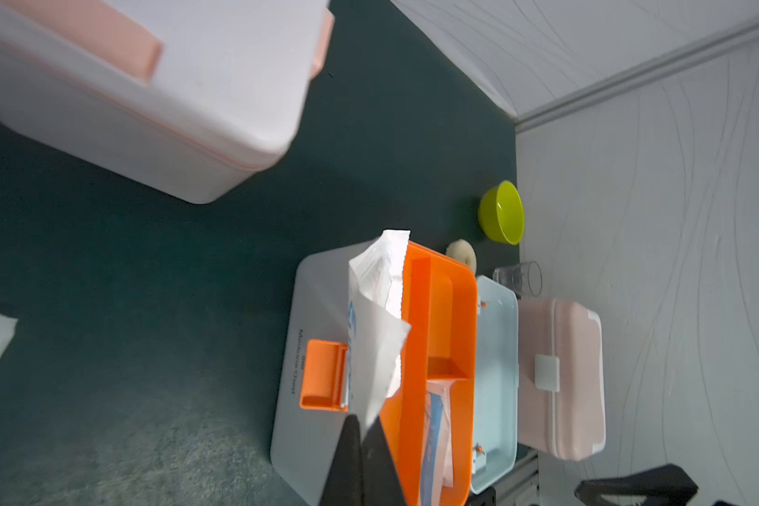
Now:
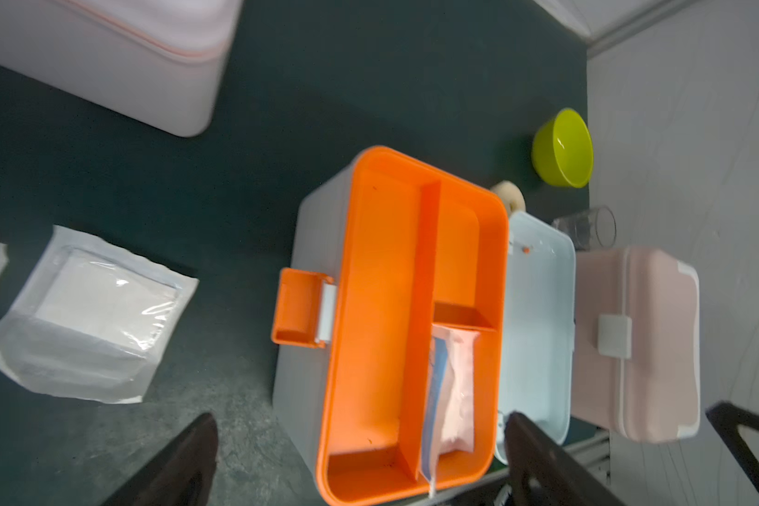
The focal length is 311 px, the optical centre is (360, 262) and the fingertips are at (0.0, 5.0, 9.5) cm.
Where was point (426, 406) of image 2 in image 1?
[423, 453]
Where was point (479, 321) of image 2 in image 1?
[455, 370]
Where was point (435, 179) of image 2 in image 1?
[425, 256]
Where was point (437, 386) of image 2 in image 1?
[435, 436]
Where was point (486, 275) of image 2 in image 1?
[459, 331]
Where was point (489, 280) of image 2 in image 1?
[462, 335]
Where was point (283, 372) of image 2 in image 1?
[281, 425]
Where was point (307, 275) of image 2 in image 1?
[330, 345]
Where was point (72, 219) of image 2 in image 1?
[81, 288]
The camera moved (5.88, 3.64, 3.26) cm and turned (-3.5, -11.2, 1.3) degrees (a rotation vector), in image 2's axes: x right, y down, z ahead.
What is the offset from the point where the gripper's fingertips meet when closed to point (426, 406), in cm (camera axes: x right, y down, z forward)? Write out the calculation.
In image 1: (423, 453)
Lens distortion: small
Without the rotation = (423, 453) rotated by (3.5, 11.2, -1.3) degrees = (491, 436)
Parallax in x = 491 - 426 = 65 px
Pixels from centre = 491 - 360 = 131 px
Depth = (focal length · move right - pixels from centre · move ahead) / parallax = (311 · 5.88 - 131 · 3.26) / 65 = (1828.68 - 427.06) / 65 = 1401.62 / 65 = 21.6 cm
Right of the camera ≈ 4.6 cm
Down from the camera ≈ 9.3 cm
Offset = (right, down, depth) - fingertips = (4.6, 9.3, 21.6) - (0.0, 5.0, 9.5) = (4.6, 4.3, 12.1) cm
Between the fingers? no
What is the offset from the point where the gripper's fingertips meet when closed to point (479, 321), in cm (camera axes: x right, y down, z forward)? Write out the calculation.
In image 1: (455, 370)
Lens distortion: small
Without the rotation = (455, 370) rotated by (3.5, 11.2, -1.3) degrees = (526, 354)
Parallax in x = 526 - 479 = 47 px
Pixels from centre = 526 - 360 = 166 px
Depth = (focal length · move right - pixels from centre · move ahead) / parallax = (311 · 5.88 - 166 · 3.26) / 47 = (1828.68 - 541.16) / 47 = 1287.52 / 47 = 27.4 cm
Right of the camera ≈ 10.5 cm
Down from the camera ≈ 4.9 cm
Offset = (right, down, depth) - fingertips = (10.5, 4.9, 27.4) - (0.0, 5.0, 9.5) = (10.5, -0.1, 17.9) cm
Between the fingers? no
